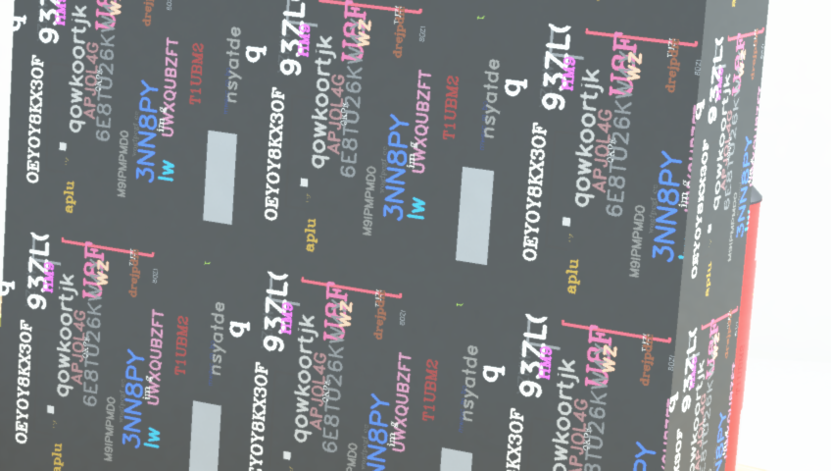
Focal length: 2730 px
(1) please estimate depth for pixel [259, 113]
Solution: ~78.1cm
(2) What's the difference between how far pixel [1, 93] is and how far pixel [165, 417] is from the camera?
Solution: ~311.4cm
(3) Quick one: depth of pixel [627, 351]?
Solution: ~74.4cm
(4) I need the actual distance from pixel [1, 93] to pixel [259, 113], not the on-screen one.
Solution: ~319.4cm
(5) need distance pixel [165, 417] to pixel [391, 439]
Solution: ~7.4cm
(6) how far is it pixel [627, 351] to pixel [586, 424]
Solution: ~2.4cm
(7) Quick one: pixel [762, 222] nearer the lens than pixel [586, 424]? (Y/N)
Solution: N
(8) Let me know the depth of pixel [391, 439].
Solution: ~77.8cm
